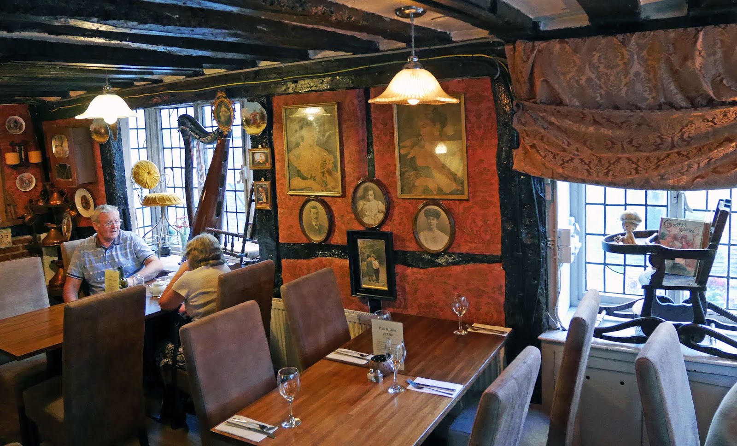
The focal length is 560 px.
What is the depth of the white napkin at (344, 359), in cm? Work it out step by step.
Edges: (328, 354), (367, 364)
True span ≈ 20.5 cm
Span in the image = sqrt((367 - 328)^2 + (364 - 354)^2) = 40 px
Distance = focal length * true span / span in the image = 560 * 20.5 / 40 = 287.0 cm
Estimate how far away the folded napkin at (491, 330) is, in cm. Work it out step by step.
Edges: (469, 327), (509, 332)
True span ≈ 22.8 cm
Span in the image = sqrt((509 - 469)^2 + (332 - 327)^2) = 40 px
Distance = focal length * true span / span in the image = 560 * 22.8 / 40 = 319.2 cm
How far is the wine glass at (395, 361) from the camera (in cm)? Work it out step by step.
Edges: (394, 340), (398, 393)
True span ≈ 23.3 cm
Span in the image = sqrt((398 - 394)^2 + (393 - 340)^2) = 53 px
Distance = focal length * true span / span in the image = 560 * 23.3 / 53 = 246.2 cm
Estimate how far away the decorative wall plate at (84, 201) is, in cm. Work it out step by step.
Edges: (78, 188), (90, 216)
True span ≈ 31.5 cm
Span in the image = sqrt((90 - 78)^2 + (216 - 188)^2) = 30 px
Distance = focal length * true span / span in the image = 560 * 31.5 / 30 = 588.0 cm
